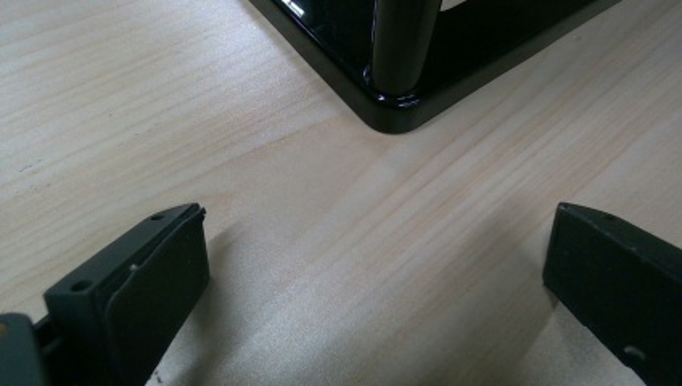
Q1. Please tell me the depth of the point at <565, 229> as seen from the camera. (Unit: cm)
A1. Approximately 8.0 centimetres

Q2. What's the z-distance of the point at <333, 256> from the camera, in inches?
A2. Approximately 3.9 inches

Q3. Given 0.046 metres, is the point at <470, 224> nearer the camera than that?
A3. No

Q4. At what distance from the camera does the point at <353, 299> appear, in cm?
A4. Approximately 9.5 centimetres

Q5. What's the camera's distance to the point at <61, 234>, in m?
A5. Approximately 0.103 metres

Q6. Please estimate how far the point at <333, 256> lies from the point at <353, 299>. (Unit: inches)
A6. Approximately 0.5 inches

